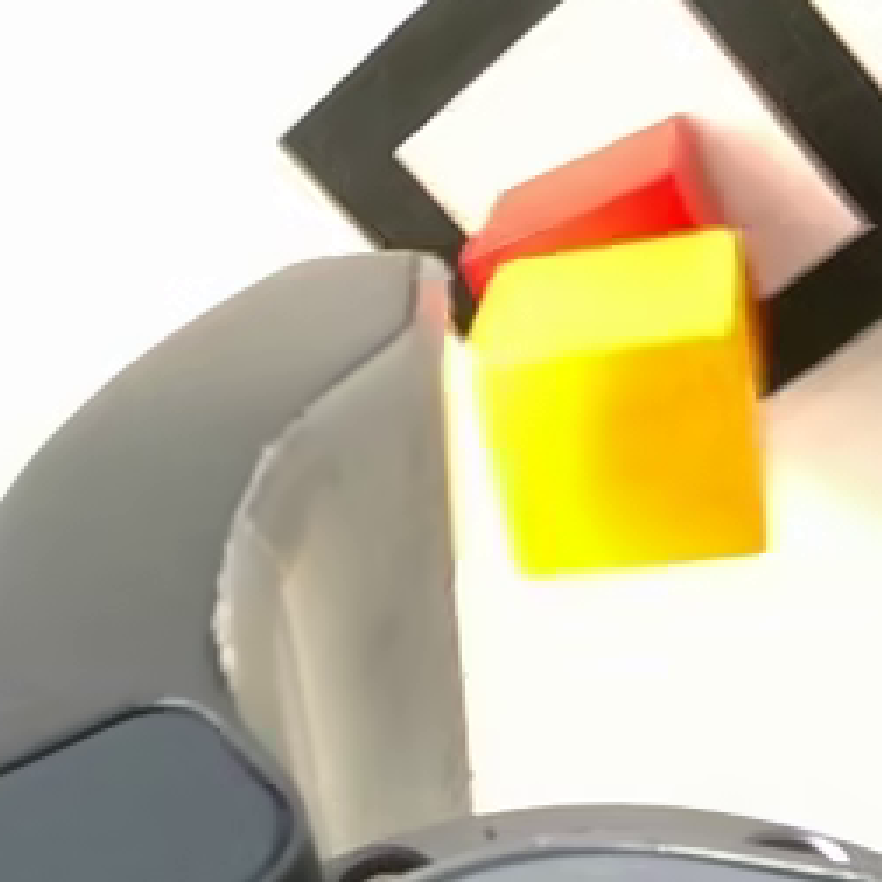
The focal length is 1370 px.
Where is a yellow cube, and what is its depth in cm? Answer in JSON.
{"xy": [621, 390], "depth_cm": 20.0}
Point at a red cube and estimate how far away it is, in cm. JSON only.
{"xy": [635, 190], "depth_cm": 22.8}
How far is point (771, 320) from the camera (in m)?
0.275
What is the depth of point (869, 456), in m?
0.284
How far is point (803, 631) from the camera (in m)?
0.306
